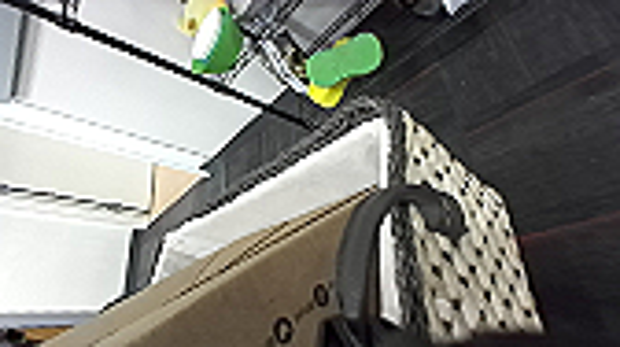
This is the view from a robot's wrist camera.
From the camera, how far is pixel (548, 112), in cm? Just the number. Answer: 81.2
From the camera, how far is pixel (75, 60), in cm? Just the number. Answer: 134.9
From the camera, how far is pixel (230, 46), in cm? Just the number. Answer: 88.8
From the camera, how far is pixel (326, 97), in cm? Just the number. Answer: 111.6
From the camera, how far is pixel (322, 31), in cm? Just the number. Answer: 130.9
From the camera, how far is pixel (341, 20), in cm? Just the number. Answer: 123.5
